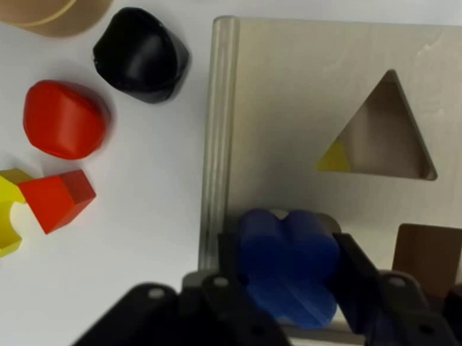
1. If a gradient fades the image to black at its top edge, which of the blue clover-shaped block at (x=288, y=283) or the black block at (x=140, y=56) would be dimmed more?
the black block
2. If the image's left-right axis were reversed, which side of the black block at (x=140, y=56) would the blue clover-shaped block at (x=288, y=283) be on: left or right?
left
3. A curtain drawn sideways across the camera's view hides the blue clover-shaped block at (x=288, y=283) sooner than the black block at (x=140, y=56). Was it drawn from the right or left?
right
